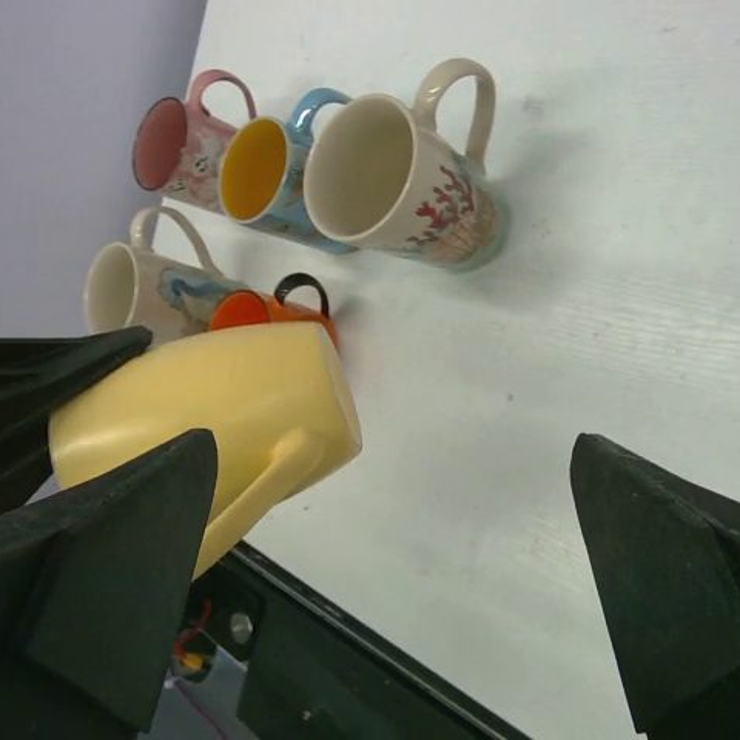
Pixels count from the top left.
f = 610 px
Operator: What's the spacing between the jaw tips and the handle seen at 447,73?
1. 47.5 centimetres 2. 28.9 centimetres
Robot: 2
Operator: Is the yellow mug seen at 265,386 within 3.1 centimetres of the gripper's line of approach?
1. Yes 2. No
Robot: 2
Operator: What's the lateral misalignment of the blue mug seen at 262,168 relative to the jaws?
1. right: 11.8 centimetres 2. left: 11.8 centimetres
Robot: 2
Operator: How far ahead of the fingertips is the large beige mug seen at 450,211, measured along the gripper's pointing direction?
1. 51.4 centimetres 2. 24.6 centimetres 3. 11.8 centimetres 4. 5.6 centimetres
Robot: 2
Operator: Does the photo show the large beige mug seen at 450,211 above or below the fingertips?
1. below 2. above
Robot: 2
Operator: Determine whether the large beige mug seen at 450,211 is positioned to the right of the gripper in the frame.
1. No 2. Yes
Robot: 2
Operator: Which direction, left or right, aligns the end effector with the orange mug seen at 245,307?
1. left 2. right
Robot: 1
